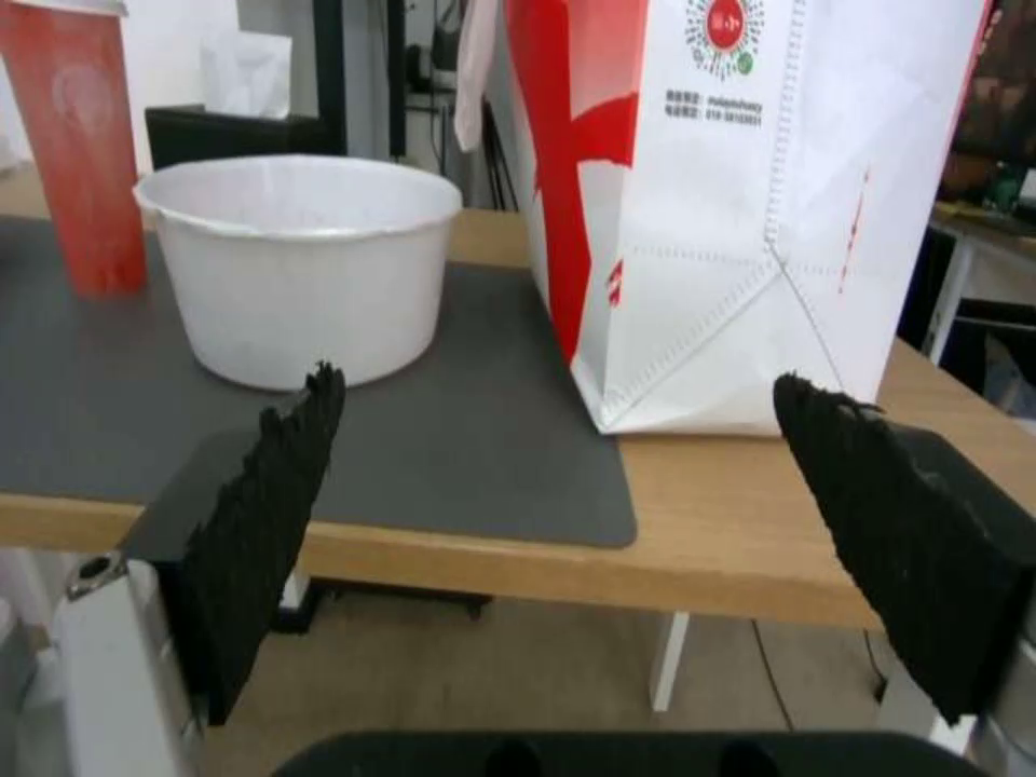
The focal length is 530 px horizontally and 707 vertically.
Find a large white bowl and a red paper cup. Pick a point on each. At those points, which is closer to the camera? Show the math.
Large white bowl: pixel (303, 260), depth: about 31.5 cm
Red paper cup: pixel (59, 44), depth: about 38.9 cm
Depths: 31.5 < 38.9
Closer: large white bowl
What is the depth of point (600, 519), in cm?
28.8
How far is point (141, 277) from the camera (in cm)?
48.2
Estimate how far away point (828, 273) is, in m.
0.32
